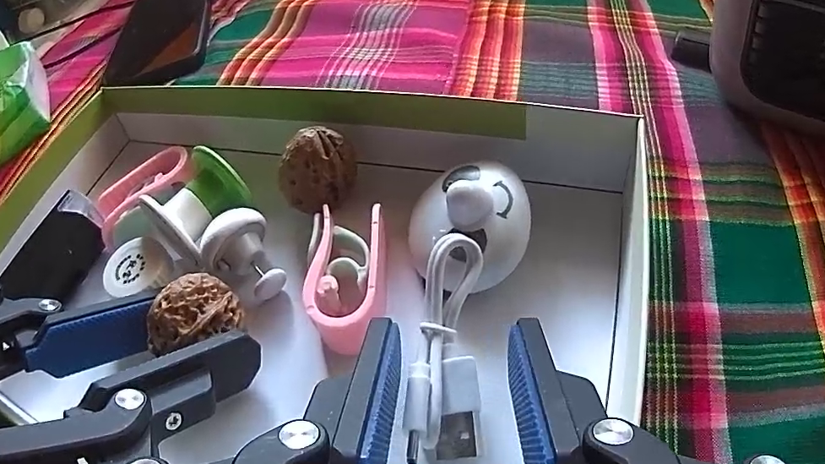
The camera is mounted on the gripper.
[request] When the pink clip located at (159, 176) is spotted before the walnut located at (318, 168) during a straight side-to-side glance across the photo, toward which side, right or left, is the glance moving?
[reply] Right.
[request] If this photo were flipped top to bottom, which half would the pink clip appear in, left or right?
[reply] Left.
